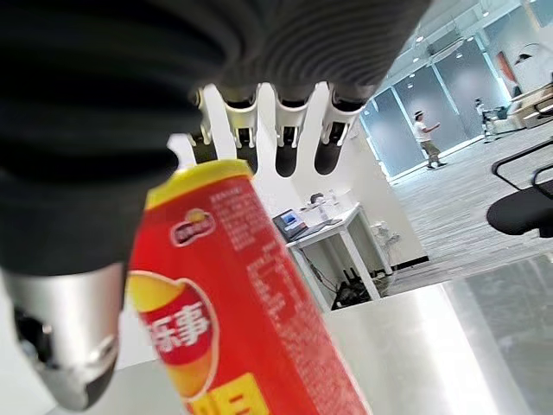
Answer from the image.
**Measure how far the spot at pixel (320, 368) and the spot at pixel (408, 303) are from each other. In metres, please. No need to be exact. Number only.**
0.33

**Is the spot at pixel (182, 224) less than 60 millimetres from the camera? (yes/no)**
no

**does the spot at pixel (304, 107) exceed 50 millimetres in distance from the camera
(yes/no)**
yes

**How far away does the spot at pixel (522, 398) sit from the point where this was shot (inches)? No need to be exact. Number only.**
8

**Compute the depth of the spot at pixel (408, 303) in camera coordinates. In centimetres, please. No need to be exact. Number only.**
37

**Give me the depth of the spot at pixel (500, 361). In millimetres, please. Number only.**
249

